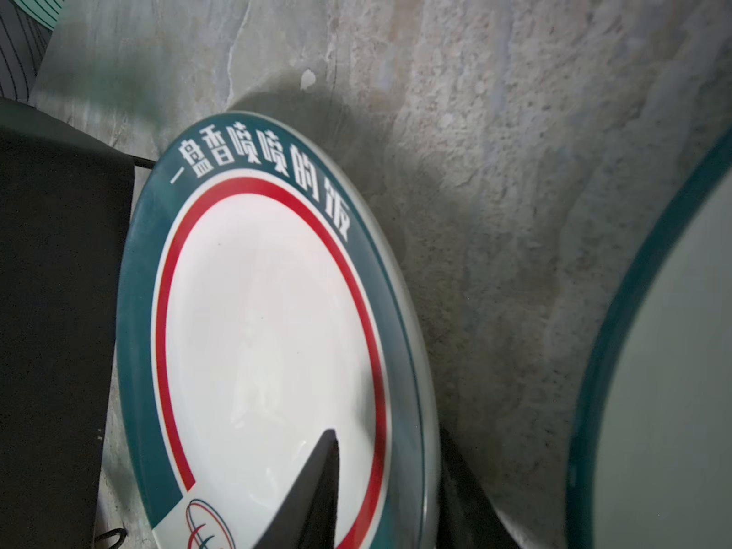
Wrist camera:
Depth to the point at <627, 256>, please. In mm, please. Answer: 67
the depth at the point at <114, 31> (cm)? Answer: 23.8
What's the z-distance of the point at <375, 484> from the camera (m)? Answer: 0.098
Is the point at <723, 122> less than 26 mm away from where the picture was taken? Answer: no
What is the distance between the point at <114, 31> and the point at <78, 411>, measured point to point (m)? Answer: 0.249
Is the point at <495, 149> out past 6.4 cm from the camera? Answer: yes
